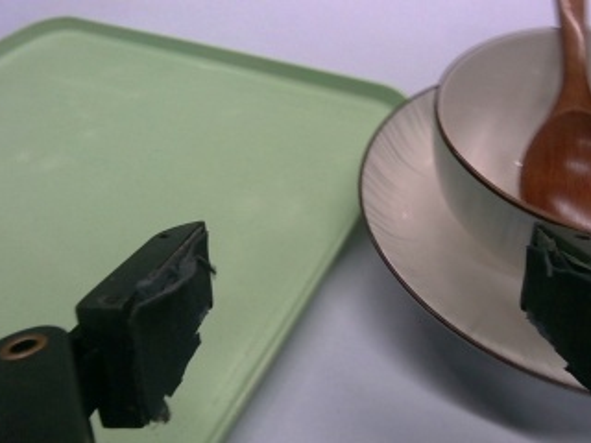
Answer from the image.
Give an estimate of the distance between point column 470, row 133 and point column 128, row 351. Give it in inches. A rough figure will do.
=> ~6 inches.
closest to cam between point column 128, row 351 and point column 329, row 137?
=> Point column 128, row 351.
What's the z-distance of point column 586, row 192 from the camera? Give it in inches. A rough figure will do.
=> ~6 inches.
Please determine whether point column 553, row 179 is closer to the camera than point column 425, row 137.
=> Yep.
